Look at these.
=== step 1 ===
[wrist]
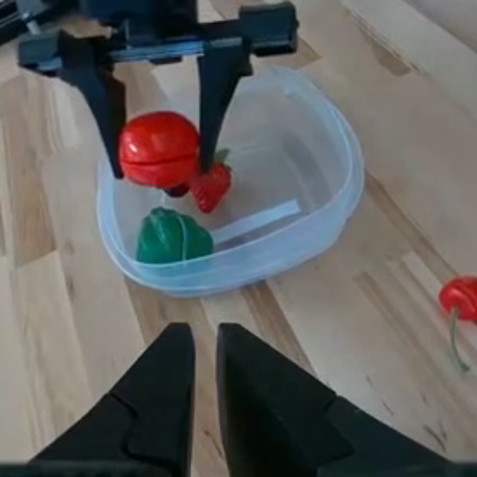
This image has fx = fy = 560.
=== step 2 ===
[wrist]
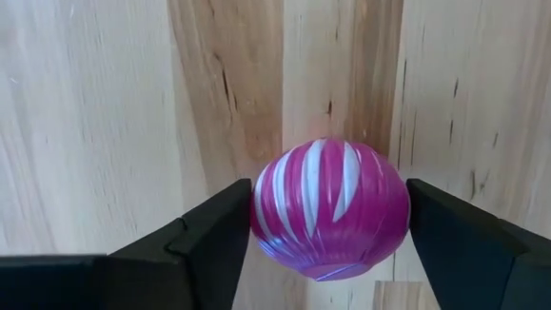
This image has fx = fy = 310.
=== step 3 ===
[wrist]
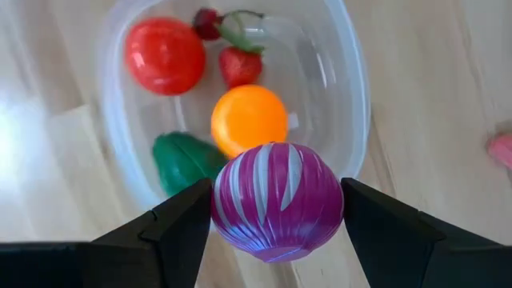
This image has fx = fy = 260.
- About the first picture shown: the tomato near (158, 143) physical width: 0.047m
